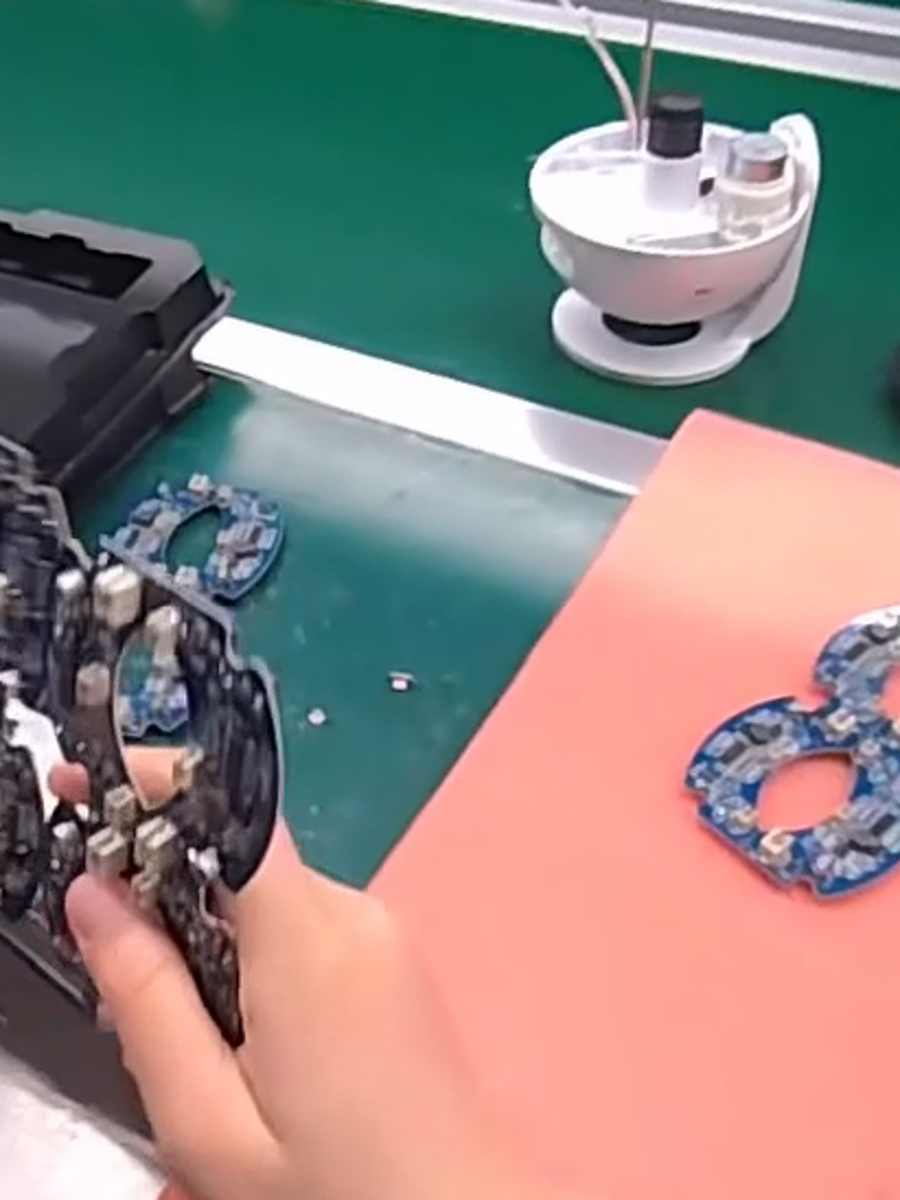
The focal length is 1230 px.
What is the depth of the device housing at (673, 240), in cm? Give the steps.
Edges: (527, 191), (820, 191)
True size ~ 13.4 cm
Size in the image = 820 - 527 = 293 px
Distance = focal length * true size / size in the image = 1230 * 13.4 / 293 = 56.3 cm
